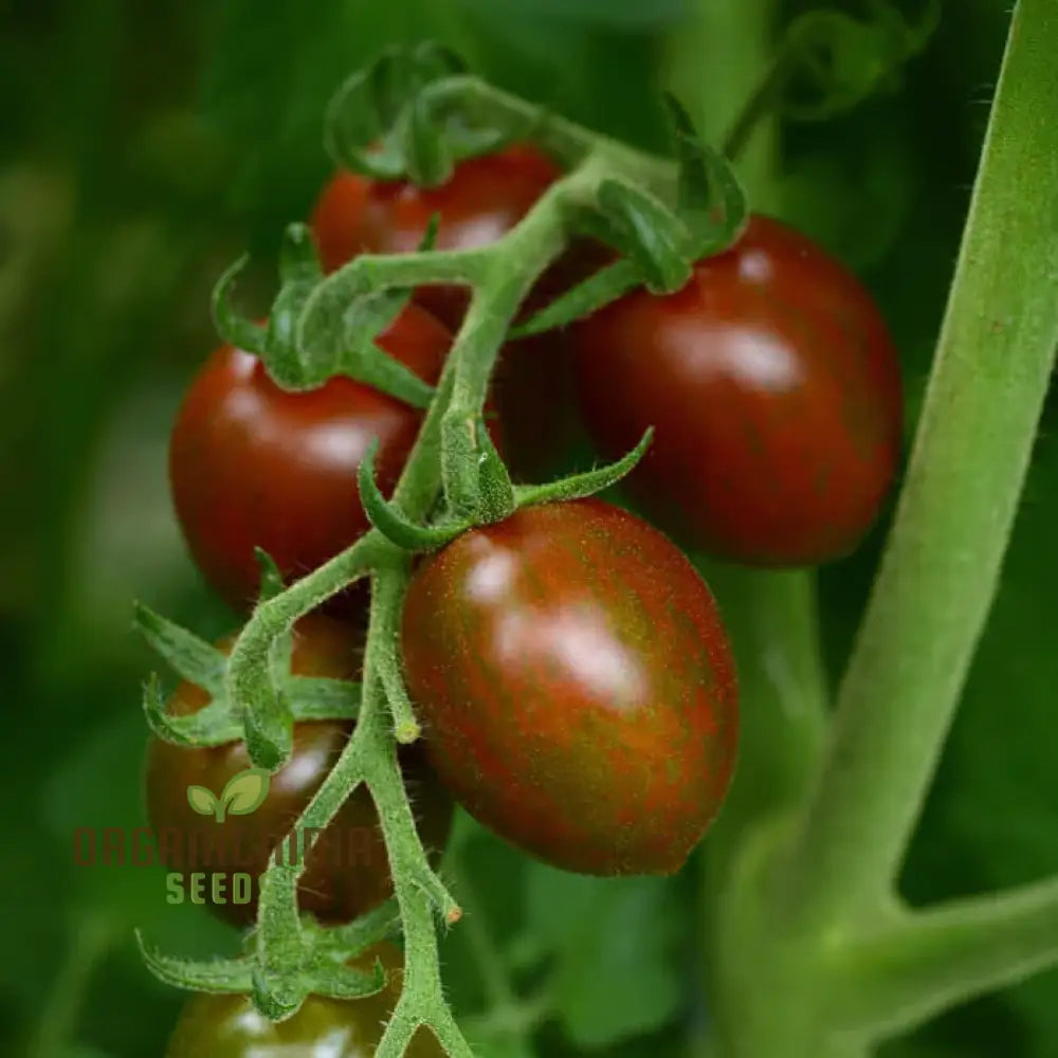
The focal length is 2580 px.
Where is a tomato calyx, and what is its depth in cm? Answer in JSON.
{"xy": [311, 961], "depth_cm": 26.5}
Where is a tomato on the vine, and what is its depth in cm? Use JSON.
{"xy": [576, 687], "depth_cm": 25.4}
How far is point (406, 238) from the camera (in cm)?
31.8
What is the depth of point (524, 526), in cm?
26.0
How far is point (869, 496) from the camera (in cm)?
30.8
